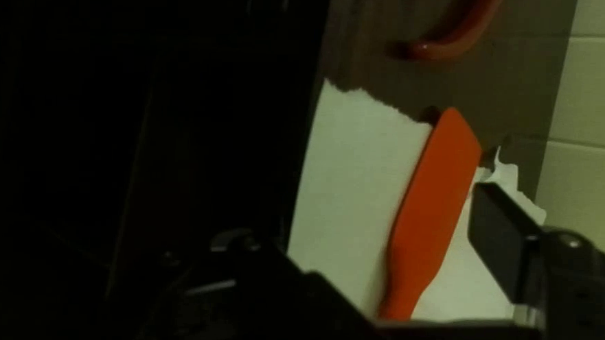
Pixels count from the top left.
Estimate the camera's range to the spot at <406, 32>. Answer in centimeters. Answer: approx. 19.6 cm
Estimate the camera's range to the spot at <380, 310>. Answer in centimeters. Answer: approx. 22.8 cm
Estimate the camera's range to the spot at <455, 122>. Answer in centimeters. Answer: approx. 24.0 cm
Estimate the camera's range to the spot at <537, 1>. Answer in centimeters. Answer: approx. 30.8 cm
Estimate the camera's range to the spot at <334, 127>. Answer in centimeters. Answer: approx. 17.3 cm
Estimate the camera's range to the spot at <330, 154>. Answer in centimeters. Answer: approx. 17.5 cm
